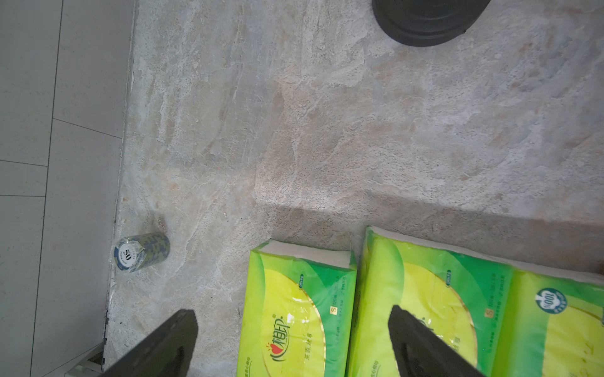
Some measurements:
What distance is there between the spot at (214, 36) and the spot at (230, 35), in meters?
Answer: 0.023
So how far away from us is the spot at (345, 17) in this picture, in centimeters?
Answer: 23.3
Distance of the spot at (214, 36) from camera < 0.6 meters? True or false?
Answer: true
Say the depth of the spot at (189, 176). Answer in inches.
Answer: 10.7
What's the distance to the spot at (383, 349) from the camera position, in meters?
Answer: 0.161
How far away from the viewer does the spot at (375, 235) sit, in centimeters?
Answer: 17.1
